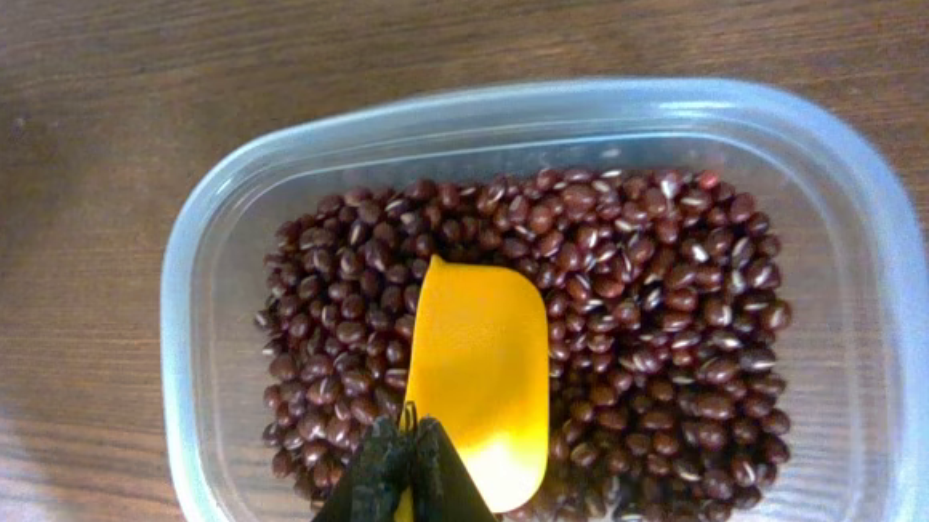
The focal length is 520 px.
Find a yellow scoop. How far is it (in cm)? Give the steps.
Pixel: (478, 362)
Edge pixels: (409, 382), (547, 387)
Size in pixels = √((547 - 409)² + (387 - 382)²) = 138 px
True size ≈ 3.3 cm
Distance = focal length · true size / size in pixels = 520 · 3.3 / 138 = 12.4 cm
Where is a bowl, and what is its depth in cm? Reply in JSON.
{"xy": [734, 127], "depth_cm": 10.3}
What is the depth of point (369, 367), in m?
0.143
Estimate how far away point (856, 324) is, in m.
0.157
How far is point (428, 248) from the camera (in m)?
0.142
